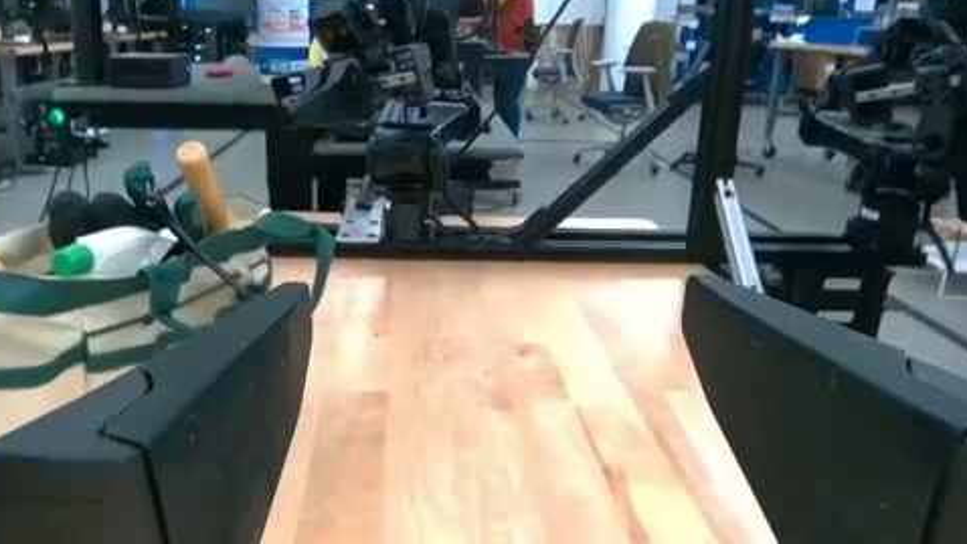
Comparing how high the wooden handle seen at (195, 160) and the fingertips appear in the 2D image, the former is higher.
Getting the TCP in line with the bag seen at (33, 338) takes 0.20 m left and 0.12 m down.
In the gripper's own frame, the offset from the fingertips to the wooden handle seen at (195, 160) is 0.14 m left, 0.05 m down and 0.24 m forward.
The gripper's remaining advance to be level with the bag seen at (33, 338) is 0.16 m.
